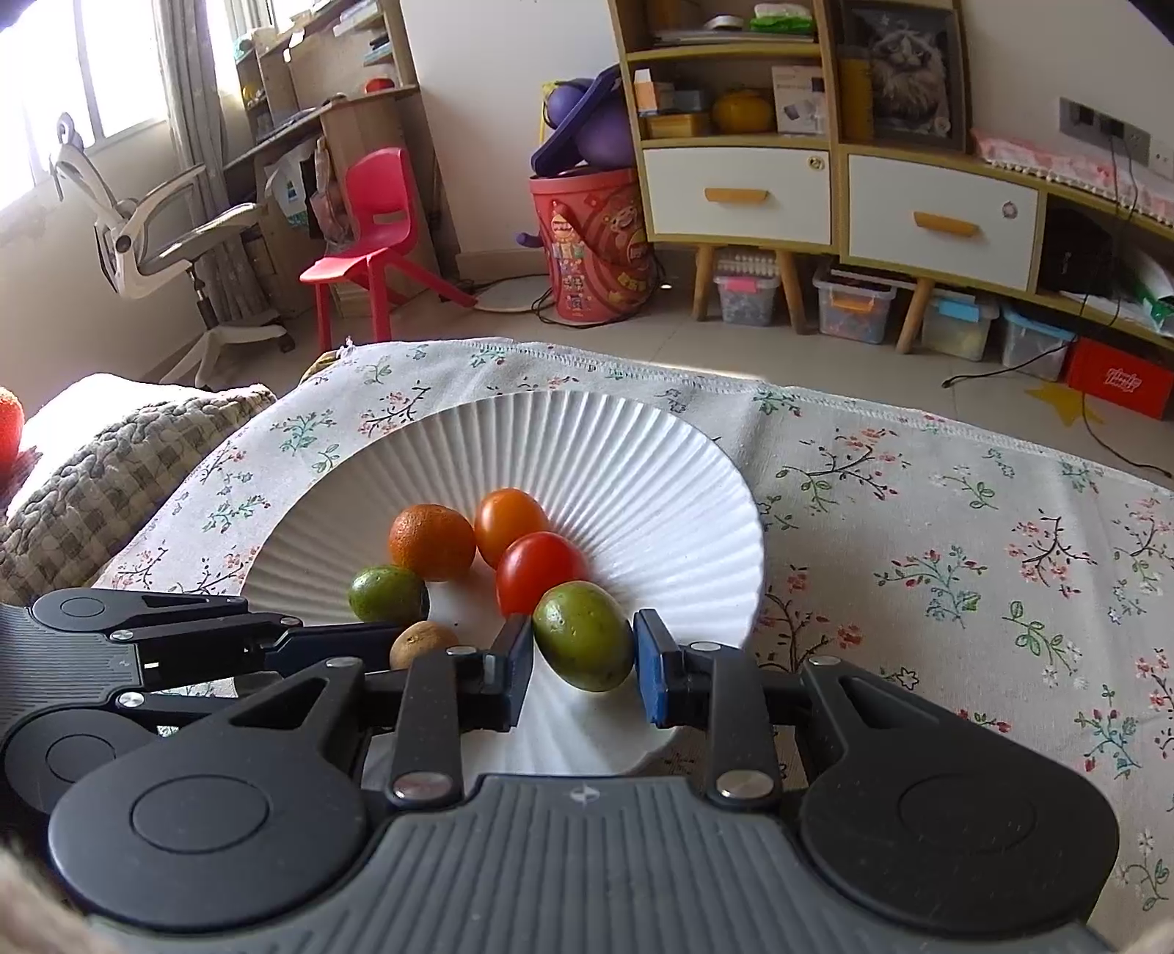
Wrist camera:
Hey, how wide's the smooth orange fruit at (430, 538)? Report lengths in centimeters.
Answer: 3.7
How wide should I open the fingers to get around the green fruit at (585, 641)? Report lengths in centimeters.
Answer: 2.2
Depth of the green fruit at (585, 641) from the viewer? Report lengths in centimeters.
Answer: 12.9
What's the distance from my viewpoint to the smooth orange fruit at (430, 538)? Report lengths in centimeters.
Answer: 21.1
